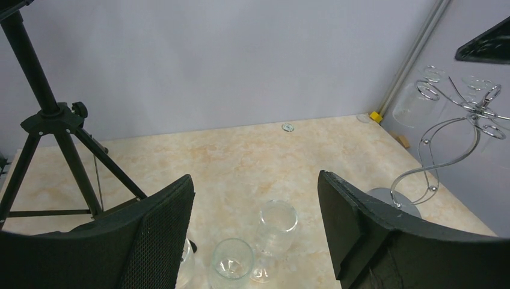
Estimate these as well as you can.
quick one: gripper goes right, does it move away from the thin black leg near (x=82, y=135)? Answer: yes
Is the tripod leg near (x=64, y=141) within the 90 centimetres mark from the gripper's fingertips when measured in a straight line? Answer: yes
